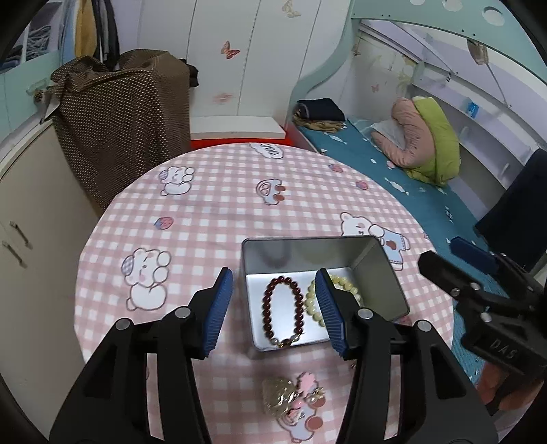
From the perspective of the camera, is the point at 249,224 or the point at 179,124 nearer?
the point at 249,224

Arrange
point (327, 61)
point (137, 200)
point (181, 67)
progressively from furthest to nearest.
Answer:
point (327, 61)
point (181, 67)
point (137, 200)

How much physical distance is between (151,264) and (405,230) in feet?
1.31

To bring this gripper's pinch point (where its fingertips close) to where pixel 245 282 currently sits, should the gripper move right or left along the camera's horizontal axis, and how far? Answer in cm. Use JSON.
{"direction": "left", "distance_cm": 2.1}

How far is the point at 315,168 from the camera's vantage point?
0.41 meters

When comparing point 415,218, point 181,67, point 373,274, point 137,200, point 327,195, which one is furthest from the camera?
point 415,218

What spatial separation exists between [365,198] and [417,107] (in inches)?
51.29

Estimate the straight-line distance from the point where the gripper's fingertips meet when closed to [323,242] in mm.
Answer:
83

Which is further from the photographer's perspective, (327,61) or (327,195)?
(327,61)

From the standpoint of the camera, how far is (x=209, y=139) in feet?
3.76

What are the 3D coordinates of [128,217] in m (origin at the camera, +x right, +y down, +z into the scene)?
(-0.204, -0.004, 0.245)

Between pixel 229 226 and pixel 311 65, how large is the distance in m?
1.48

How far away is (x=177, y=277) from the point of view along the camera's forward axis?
205mm

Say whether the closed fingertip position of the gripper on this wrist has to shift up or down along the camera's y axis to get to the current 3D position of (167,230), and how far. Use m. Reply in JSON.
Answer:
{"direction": "up", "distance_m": 0.021}

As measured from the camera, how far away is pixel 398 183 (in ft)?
3.46

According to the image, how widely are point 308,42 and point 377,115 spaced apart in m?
0.94

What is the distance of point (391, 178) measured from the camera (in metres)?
1.08

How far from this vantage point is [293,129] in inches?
54.54

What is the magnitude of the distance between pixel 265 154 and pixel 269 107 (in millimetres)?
1191

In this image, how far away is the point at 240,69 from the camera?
1115 millimetres

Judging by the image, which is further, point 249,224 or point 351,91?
point 351,91

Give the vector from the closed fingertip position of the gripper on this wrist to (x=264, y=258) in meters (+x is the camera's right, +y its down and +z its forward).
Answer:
(-0.009, 0.002, 0.071)

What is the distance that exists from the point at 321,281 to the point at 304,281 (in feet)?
0.43

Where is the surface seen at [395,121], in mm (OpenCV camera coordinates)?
(897, -726, 1237)

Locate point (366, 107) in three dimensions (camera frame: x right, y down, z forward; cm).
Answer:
(81.1, -98.2, 152.4)

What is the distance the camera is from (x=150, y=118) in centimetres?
55.2

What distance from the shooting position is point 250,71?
1.14m
